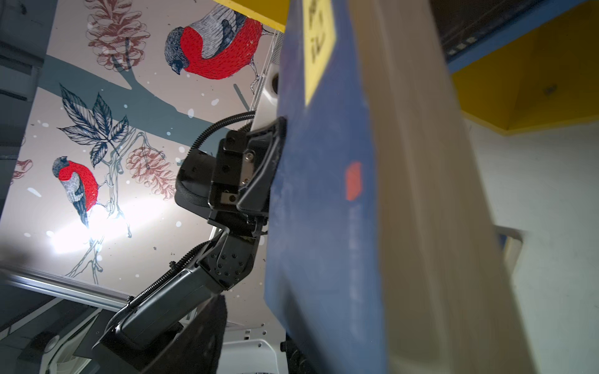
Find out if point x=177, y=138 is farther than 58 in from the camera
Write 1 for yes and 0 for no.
0
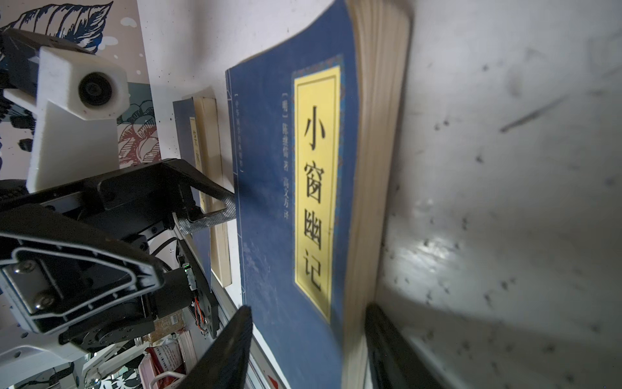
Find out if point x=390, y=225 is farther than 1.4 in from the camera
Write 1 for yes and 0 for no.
1
